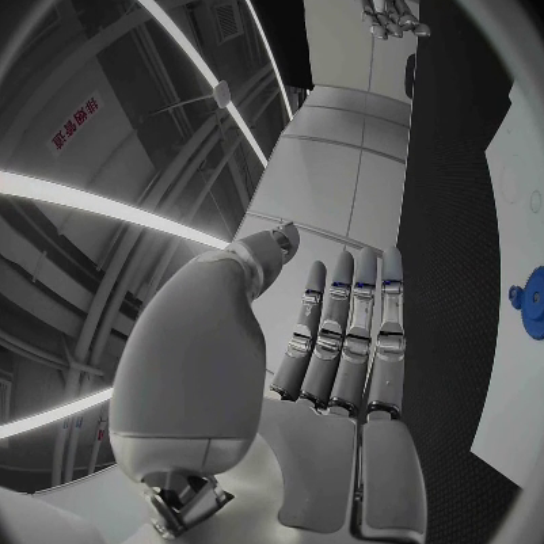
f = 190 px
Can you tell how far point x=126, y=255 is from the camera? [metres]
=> 1.542 metres
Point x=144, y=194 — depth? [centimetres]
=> 169.2 centimetres
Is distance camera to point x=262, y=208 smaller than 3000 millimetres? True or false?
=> true
